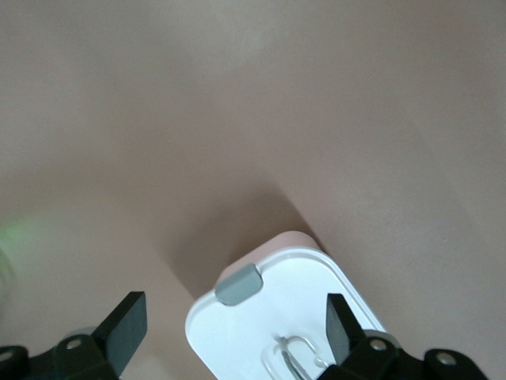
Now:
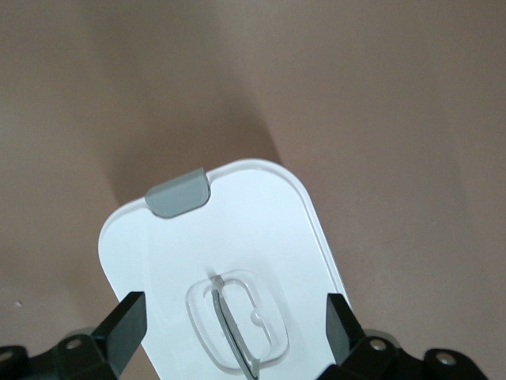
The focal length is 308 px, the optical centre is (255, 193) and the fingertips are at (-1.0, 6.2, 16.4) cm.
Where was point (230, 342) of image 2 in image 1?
out of view
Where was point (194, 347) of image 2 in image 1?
out of view
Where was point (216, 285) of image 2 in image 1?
[282, 344]
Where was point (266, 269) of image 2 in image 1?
[318, 325]
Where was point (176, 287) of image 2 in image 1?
[252, 352]
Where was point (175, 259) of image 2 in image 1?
[248, 332]
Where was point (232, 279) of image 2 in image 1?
[293, 337]
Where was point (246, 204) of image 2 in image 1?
[291, 283]
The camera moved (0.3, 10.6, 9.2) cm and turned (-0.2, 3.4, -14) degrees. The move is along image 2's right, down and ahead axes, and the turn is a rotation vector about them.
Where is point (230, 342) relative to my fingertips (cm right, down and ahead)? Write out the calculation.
Match in image 1: out of view, so can't triangulate
Estimated depth ≈ 31.5 cm
Right of the camera ≈ -2.6 cm
Down from the camera ≈ 15.4 cm
Offset = (right, down, depth) - fingertips = (-2.6, 15.4, 31.5) - (-1.0, 6.2, 16.4) = (-1.6, 9.2, 15.1) cm
If I closed now, would that point be between the fingertips? no
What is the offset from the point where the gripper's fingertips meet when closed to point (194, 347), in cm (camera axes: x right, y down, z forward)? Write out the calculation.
Match in image 1: out of view, so can't triangulate
Estimated depth ≈ 34.6 cm
Right of the camera ≈ -6.9 cm
Down from the camera ≈ 17.5 cm
Offset = (right, down, depth) - fingertips = (-6.9, 17.5, 34.6) - (-1.0, 6.2, 16.4) = (-5.9, 11.3, 18.2) cm
If I closed now, would that point be between the fingertips? no
